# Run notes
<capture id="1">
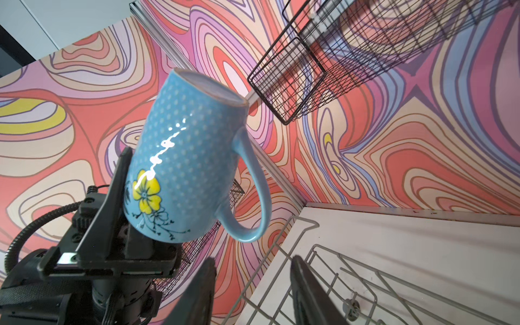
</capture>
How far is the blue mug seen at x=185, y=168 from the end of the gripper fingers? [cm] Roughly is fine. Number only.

6

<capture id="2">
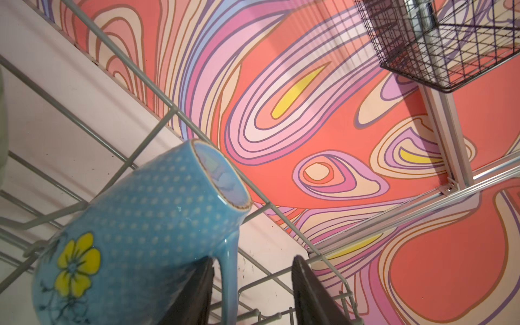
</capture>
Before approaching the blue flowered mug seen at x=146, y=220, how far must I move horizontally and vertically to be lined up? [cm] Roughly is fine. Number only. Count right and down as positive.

(-4, -3)

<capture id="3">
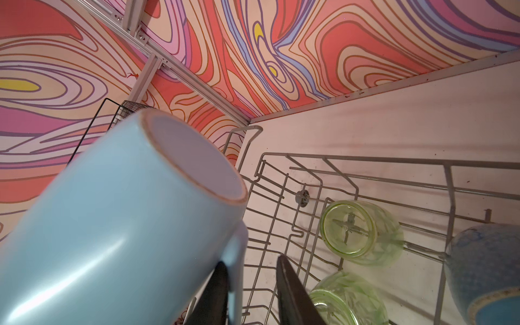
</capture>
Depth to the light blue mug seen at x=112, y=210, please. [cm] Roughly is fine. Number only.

6

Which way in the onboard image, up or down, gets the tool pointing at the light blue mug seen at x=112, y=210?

up

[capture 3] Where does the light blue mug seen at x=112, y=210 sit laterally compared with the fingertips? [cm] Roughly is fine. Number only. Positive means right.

-4

